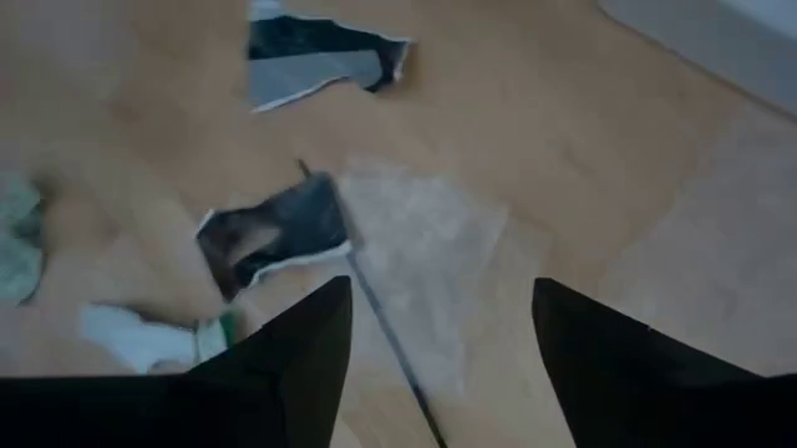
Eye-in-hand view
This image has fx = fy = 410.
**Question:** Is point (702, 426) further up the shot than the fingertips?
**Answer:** No.

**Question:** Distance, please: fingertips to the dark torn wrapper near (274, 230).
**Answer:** Around 0.142m.

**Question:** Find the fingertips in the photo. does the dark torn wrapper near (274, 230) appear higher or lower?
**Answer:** Higher.

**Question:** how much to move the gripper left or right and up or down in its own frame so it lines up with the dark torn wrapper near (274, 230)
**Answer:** Left: 0.082m; down: 0.026m.

